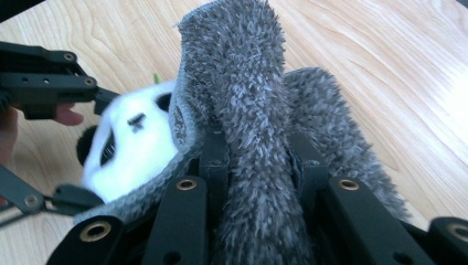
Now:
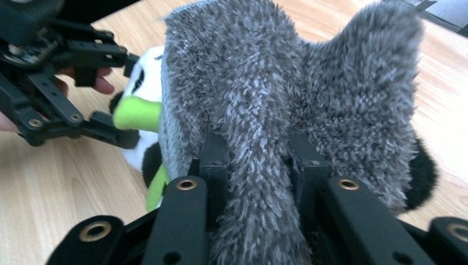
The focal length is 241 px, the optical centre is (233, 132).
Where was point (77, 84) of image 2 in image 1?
[30, 117]
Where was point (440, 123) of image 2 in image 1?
out of view
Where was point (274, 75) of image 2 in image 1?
moved
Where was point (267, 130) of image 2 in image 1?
moved
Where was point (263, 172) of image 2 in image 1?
moved
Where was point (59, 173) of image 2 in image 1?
hidden
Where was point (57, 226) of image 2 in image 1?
out of view
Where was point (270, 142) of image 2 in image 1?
moved
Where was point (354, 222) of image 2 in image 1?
on the gripper
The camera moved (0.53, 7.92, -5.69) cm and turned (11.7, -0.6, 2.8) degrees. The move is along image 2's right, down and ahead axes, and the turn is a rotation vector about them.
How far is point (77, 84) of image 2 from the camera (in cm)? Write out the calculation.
In image 1: (30, 117)
Lens distortion: small
Without the rotation = (30, 117) rotated by (-11.7, 0.6, -2.8) degrees = (33, 176)
Disparity in y = 176 - 84 = 92 px
Pixels from centre = 176 - 132 = 44 px
Depth = (focal length · move down - pixels from centre · move ahead) / disparity = (241 · 7.92 - 44 · (-5.69)) / 92 = (1908.72 - (-250.36)) / 92 = 2159.08 / 92 = 23.5 cm
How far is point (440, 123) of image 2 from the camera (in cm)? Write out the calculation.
In image 1: out of view, so can't triangulate
Depth by eye ≈ 24.1 cm
